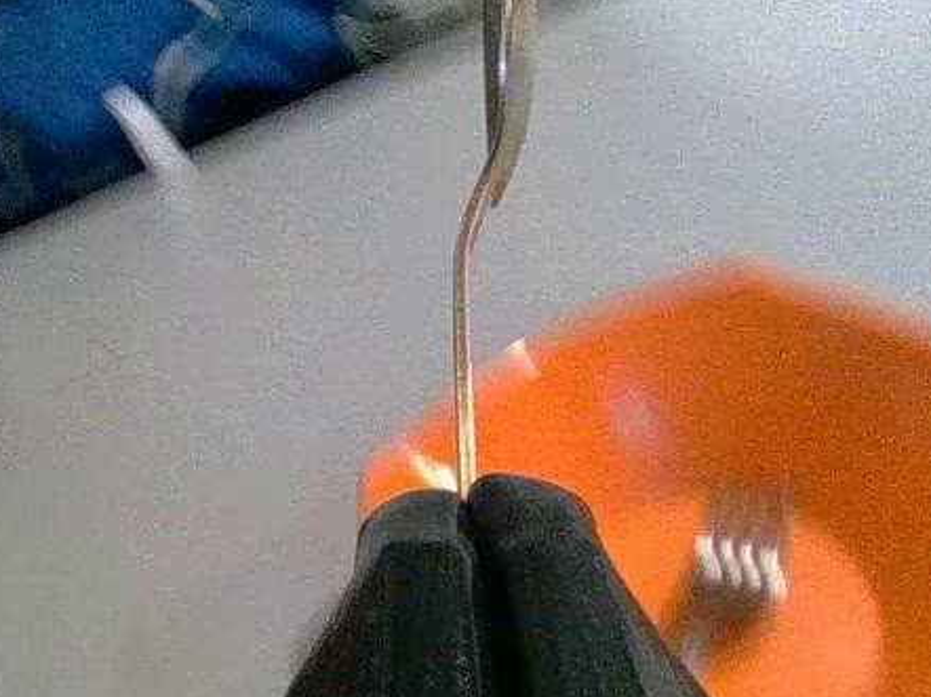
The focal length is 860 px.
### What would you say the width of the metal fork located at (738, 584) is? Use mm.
Roughly 26 mm.

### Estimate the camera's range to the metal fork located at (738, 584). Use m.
0.25 m or so.

